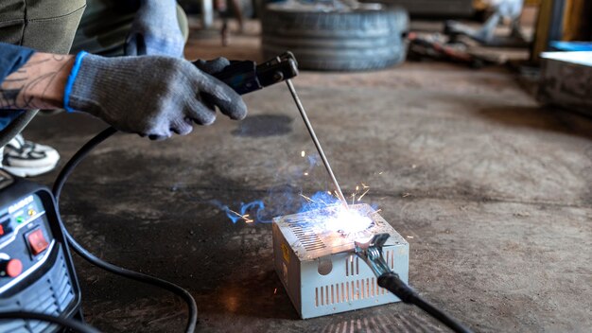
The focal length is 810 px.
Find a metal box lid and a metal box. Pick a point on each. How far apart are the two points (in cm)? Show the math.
Metal box lid: at (333, 230), depth ≈ 117.2 cm
Metal box: at (333, 260), depth ≈ 109.6 cm
Difference across the image ≈ 3.5 cm
Depth difference = 117.2 - 109.6 = 7.6 cm
Straight-line distance = √(difference across the image² + depth difference²) = √(3.5² + 7.6²) = 8.4 cm
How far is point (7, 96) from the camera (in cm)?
101.7
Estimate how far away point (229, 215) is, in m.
1.46
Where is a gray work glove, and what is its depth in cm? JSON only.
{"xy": [151, 94], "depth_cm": 99.6}
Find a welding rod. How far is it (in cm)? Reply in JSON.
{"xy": [316, 141], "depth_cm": 114.3}
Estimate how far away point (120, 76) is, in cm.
100.6
